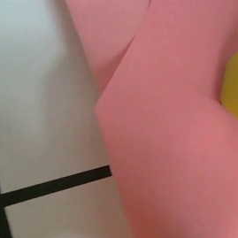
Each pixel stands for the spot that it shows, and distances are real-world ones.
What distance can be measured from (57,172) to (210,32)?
7.0cm

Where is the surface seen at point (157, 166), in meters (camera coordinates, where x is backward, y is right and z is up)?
(-0.121, 0.014, -0.017)

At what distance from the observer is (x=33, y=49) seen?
4.45 inches

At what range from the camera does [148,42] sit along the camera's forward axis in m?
0.120

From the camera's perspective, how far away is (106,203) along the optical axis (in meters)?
0.121

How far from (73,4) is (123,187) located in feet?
0.203

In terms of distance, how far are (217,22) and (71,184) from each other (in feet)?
0.245

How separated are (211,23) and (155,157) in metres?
0.051

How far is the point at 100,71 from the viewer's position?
118mm

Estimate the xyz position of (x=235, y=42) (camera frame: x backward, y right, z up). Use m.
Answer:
(-0.122, 0.042, 0.028)

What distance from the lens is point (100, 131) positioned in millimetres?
121

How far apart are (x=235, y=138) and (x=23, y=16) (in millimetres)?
81

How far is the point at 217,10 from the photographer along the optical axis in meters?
0.121

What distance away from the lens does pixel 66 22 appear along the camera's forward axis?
0.117 meters

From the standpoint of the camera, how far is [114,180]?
0.401ft

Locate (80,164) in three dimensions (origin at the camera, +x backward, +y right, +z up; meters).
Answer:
(-0.118, -0.012, -0.015)

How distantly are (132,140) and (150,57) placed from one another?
2.9cm

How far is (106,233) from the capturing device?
0.121 metres
